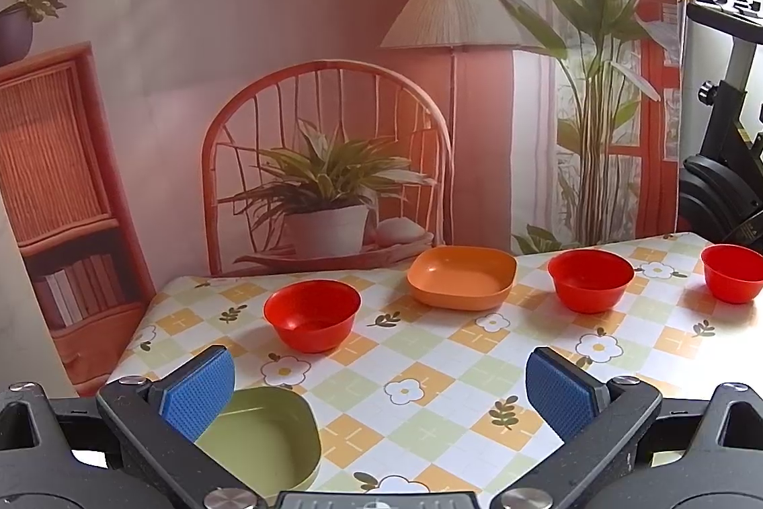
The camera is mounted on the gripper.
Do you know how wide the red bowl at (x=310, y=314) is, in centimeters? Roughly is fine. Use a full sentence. The width of the red bowl at (x=310, y=314) is 11 cm.
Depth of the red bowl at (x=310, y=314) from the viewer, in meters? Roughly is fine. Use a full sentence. The distance between the lens and the red bowl at (x=310, y=314) is 0.65 m.
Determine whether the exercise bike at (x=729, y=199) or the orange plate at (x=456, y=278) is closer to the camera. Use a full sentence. Of the exercise bike at (x=729, y=199) and the orange plate at (x=456, y=278), the lower depth value goes to the orange plate.
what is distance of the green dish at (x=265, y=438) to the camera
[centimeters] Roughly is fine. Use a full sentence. The distance from the camera to the green dish at (x=265, y=438) is 46 cm.
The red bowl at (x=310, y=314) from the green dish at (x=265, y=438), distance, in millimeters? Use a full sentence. The green dish at (x=265, y=438) lies at a distance from the red bowl at (x=310, y=314) of about 213 mm.
